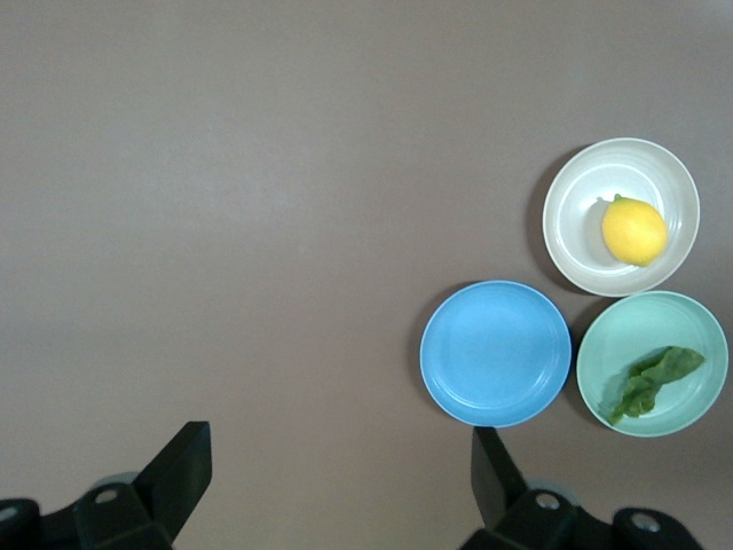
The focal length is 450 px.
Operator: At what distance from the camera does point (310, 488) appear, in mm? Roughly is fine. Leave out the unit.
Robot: 626
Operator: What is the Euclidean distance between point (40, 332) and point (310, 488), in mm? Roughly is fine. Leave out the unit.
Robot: 429
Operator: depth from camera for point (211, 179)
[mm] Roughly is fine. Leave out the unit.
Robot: 572
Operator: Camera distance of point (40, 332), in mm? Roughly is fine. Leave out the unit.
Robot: 599
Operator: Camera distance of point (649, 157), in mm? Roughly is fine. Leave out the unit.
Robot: 549
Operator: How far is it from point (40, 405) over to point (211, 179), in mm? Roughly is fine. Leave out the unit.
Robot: 398
